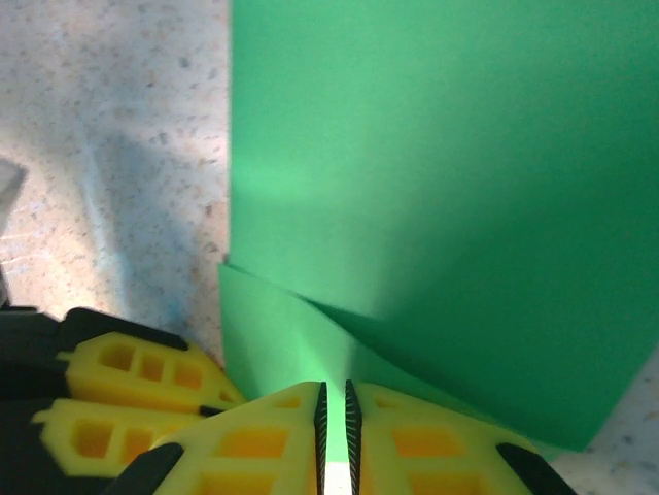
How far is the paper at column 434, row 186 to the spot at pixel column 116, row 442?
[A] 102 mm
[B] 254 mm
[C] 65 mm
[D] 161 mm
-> A
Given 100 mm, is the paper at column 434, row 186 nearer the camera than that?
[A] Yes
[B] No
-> A
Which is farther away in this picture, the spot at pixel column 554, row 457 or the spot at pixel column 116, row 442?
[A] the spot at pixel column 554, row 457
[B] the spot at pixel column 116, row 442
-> B
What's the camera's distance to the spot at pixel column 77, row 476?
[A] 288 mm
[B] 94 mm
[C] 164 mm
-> B
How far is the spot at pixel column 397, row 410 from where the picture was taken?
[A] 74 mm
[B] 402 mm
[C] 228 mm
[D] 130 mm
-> A
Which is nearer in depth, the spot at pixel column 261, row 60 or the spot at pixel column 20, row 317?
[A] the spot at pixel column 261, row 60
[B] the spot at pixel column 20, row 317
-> A
